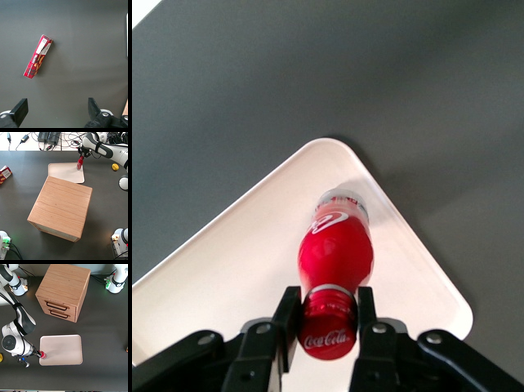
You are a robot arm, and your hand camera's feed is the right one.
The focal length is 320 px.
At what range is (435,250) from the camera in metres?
0.312

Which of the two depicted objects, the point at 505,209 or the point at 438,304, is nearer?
the point at 505,209

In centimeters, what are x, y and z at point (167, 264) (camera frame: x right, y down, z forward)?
(-17.8, 7.7, 35.8)

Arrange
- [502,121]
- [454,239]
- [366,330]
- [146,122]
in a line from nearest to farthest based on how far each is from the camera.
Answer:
[366,330]
[502,121]
[454,239]
[146,122]

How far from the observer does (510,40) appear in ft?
0.874

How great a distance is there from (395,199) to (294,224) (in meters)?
0.105

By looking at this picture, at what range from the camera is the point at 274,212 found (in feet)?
1.072

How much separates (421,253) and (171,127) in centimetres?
28.3

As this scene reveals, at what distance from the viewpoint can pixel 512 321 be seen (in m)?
0.317

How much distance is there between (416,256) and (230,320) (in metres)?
0.220

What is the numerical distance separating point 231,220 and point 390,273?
0.175 metres

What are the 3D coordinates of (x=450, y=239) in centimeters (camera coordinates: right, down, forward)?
(12.2, 4.4, 30.8)

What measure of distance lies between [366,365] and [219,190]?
0.930 ft

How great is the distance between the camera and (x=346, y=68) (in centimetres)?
29.1

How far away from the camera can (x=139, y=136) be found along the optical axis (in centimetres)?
33.2

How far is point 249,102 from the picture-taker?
310mm

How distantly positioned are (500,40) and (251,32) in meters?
0.226

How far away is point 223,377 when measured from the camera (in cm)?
8.8

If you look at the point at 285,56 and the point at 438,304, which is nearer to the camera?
the point at 285,56

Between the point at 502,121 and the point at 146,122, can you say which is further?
the point at 146,122

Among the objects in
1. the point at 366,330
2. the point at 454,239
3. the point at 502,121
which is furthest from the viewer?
the point at 454,239

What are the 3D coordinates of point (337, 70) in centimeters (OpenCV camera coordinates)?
(0.9, -11.7, 29.2)

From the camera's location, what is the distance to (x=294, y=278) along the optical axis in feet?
1.110
